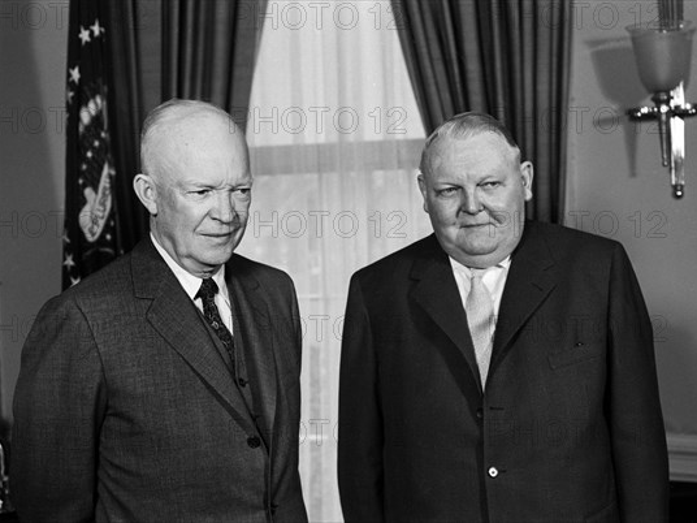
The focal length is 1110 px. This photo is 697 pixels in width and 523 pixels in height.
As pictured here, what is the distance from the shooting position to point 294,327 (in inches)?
111

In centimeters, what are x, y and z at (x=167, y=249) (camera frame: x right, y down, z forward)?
(-41, -3, 253)

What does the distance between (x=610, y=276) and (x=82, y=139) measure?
2.26 meters

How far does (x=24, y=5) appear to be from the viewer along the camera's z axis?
4.67m

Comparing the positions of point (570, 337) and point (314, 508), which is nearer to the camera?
point (570, 337)

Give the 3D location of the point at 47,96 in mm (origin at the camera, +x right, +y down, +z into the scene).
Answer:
(-1267, -692, 4669)

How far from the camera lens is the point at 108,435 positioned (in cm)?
243

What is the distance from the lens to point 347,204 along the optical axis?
4234 millimetres

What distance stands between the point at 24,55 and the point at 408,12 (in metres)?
1.71

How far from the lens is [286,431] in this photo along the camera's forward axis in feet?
8.57

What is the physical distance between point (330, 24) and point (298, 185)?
0.63 metres

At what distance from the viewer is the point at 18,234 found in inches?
186

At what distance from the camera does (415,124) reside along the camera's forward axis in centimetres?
421

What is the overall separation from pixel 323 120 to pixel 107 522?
218cm

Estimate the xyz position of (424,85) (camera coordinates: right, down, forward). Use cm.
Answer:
(28, -65, 405)

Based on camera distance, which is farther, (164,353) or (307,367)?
(307,367)

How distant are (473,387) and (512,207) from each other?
44 centimetres

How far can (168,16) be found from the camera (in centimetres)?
433

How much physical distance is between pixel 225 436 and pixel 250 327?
11.0 inches

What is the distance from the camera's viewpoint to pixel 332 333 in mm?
4278

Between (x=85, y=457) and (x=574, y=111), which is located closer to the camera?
(x=85, y=457)
